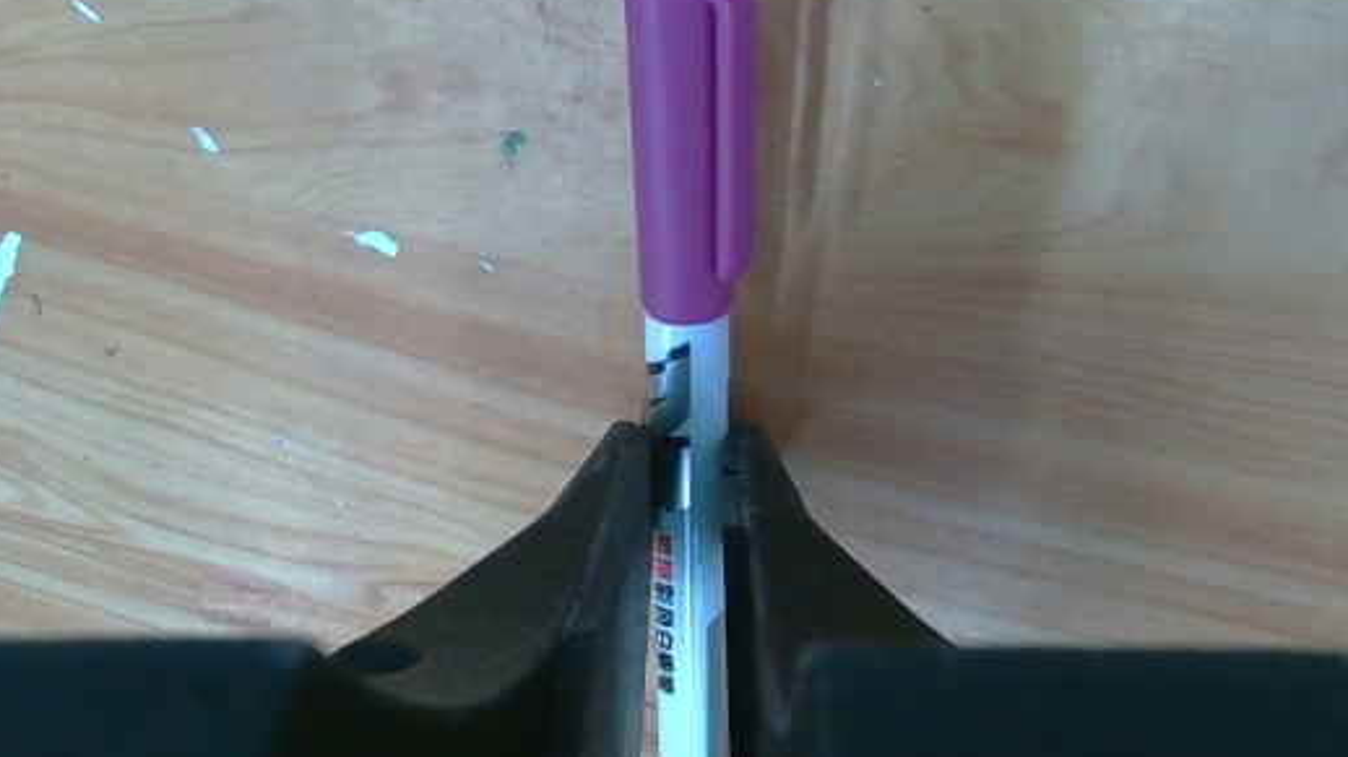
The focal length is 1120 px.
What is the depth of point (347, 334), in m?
0.157
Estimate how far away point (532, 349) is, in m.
0.151
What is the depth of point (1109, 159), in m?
0.124
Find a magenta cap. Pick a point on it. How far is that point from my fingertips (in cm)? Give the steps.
Where the fingertips would meet: pixel (693, 456), depth: about 14.9 cm
Magenta cap: pixel (690, 1), depth: about 10.7 cm
Forward = object depth - fingertip depth = 10.7 - 14.9 = -4.2 cm
Right of the fingertips: about 0.1 cm
Down from the fingertips: about -4.9 cm
Distance = sqrt(forward^2 + right^2 + down^2) = sqrt((-4.2)^2 + 0.1^2 + (-4.9)^2) = 6.5 cm
